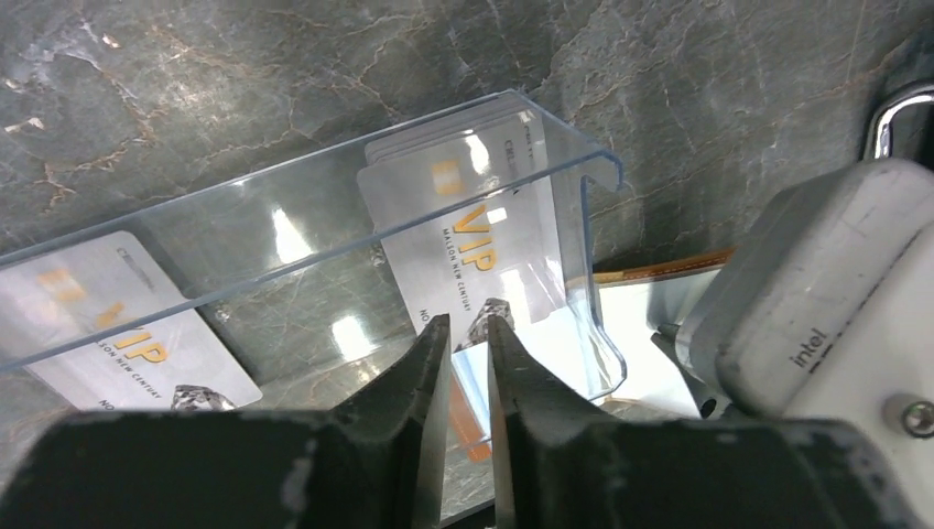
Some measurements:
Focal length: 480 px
(1) In terms of horizontal position, does the gripper sit left of the metal handle at x=905, y=94? Reply YES or NO.
Solution: YES
(2) Left or right: which way does the metal handle at x=905, y=94 travel to reach the pale credit card at x=88, y=287 in this shot?
Solution: Left
(3) To drag the metal handle at x=905, y=94 across to the pale credit card at x=88, y=287, does it go up or down in the image?
Solution: Down
